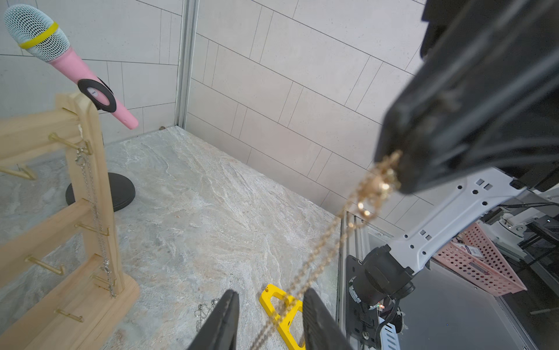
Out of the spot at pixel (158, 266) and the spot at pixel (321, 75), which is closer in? the spot at pixel (158, 266)
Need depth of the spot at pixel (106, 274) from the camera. 25.6 cm
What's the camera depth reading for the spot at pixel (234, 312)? 8.5 cm
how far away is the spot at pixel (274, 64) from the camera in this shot 59.2 cm
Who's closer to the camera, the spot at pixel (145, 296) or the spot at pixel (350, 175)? the spot at pixel (145, 296)
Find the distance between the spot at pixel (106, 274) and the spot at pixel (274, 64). 60.5 cm
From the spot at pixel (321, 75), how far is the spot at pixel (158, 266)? 59.6 cm
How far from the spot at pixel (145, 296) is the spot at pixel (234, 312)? 31.8 cm
